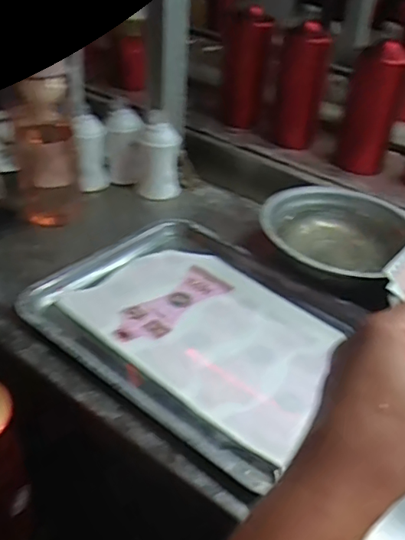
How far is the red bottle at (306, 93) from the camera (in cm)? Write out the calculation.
Edge pixels: (312, 21), (288, 148)
Physical size: about 21.5 cm
Apparent size = sqrt((312 - 288)^2 + (148 - 21)^2) = 129 px
Focal length: about 540 px
Depth = focal length * physical size / apparent size = 540 * 21.5 / 129 = 90.0 cm
